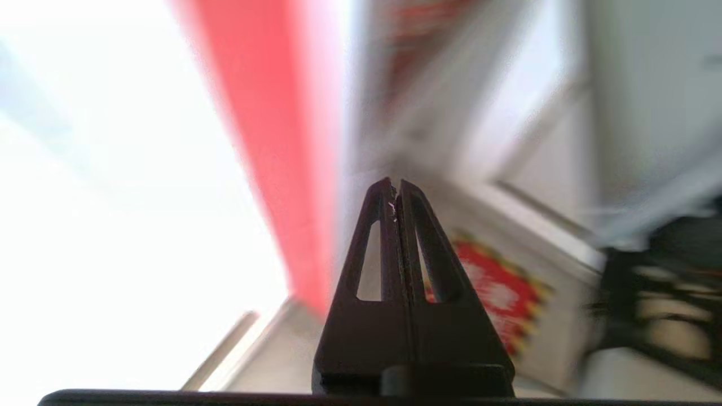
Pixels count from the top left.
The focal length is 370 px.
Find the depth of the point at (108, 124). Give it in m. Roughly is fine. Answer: About 0.34 m from the camera.
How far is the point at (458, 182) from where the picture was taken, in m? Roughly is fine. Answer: 1.25 m or so.
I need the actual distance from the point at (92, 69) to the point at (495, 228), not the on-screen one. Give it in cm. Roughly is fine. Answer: About 125 cm, straight-line.
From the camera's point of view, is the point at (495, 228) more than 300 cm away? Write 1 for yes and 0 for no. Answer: 0
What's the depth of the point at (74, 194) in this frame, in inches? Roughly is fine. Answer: About 14 in.
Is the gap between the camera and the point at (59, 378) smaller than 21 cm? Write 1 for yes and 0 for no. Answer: 0
